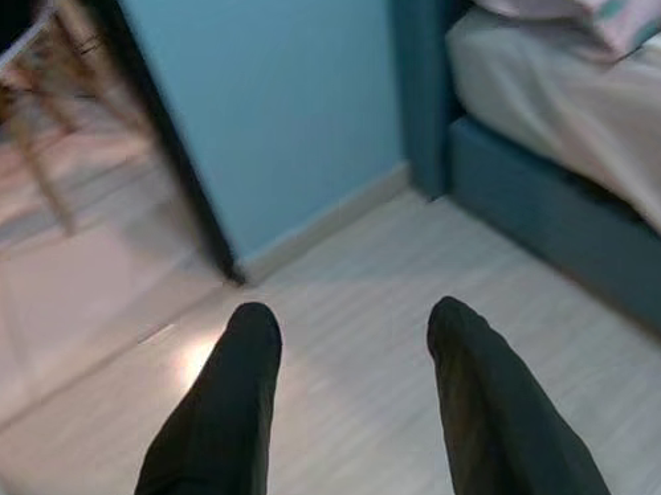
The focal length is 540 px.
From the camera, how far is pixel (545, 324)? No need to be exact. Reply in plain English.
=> About 92 cm from the camera.
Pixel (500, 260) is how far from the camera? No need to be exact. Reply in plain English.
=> It's about 102 cm away.
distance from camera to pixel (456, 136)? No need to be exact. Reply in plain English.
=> The camera is 97 cm from pixel (456, 136).
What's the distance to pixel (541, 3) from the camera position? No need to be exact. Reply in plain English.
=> 71 cm or so.
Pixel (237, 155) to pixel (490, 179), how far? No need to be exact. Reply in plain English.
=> ~44 cm
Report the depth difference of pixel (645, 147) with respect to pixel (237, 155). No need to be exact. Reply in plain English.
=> -23 cm, approximately.
